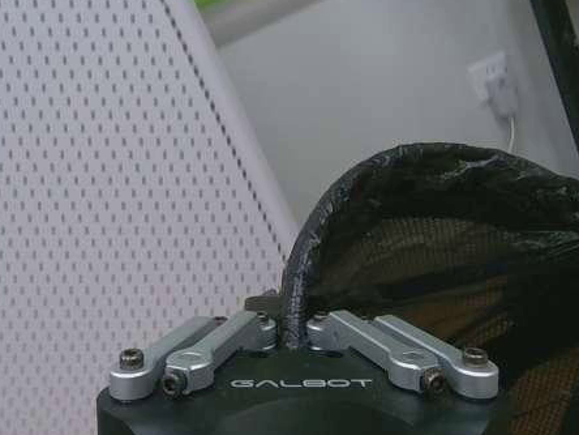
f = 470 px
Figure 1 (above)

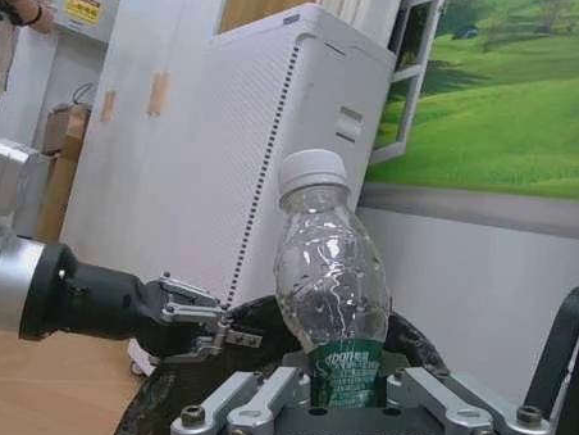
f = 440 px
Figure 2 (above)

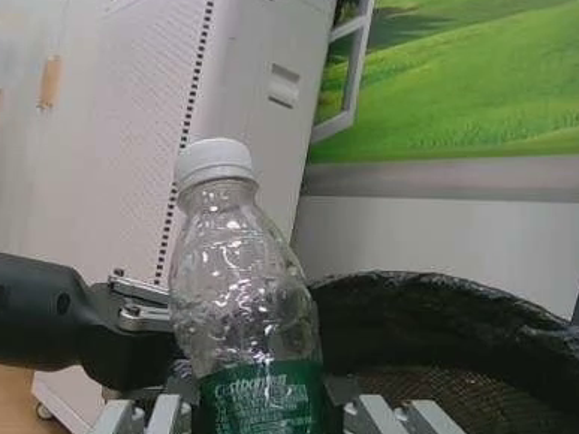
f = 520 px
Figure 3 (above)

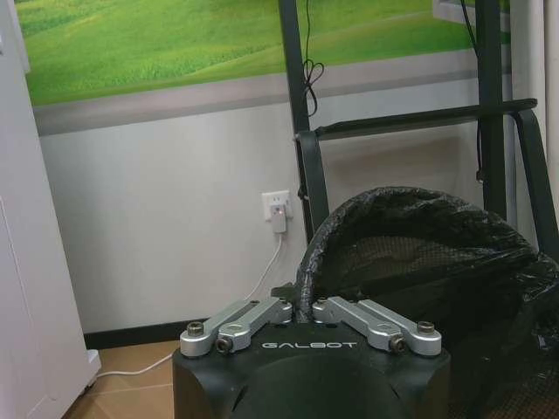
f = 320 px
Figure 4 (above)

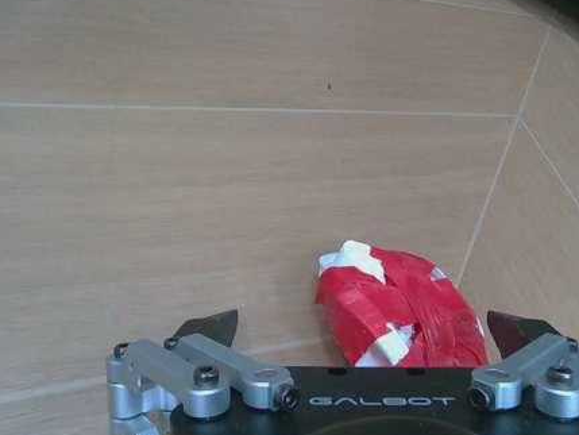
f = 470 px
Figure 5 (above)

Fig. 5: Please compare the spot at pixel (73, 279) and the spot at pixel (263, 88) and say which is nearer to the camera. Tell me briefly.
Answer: It looks like the spot at pixel (73, 279) is nearer.
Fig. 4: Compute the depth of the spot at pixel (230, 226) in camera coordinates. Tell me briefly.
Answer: It's roughly 34.3 inches from the lens.
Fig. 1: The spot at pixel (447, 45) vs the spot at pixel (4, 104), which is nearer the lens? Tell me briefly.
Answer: I'd say the spot at pixel (4, 104).
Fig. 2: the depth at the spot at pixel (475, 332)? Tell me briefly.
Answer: Roughly 38.0 inches.
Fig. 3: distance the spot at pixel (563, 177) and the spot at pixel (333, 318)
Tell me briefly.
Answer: About 30.6 inches, straight-line.
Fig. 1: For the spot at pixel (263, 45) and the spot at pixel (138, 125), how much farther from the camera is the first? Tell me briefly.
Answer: Looks like 15.9 inches.
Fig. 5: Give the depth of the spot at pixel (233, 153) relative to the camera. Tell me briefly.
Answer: It's 10.9 inches away.
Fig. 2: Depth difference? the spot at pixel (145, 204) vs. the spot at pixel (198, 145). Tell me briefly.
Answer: Approximately 10.6 inches.
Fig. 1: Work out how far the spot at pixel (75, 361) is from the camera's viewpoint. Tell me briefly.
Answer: I'd estimate 20.2 inches.
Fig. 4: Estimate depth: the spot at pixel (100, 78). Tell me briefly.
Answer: Looks like 31.8 inches.
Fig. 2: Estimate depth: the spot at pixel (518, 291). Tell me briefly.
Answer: Somewhere near 35.8 inches.
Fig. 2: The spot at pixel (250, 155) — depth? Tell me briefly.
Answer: Somewhere near 42.7 inches.
